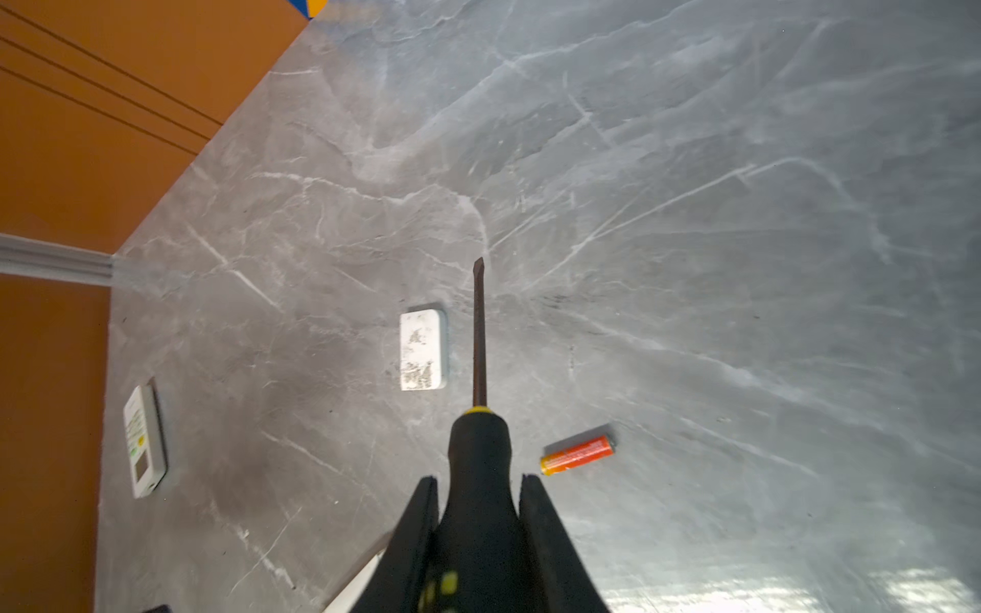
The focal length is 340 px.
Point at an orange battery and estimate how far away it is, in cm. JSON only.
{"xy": [598, 448], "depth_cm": 18.8}
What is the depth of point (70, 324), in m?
0.60
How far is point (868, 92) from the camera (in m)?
0.16
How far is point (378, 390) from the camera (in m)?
0.28
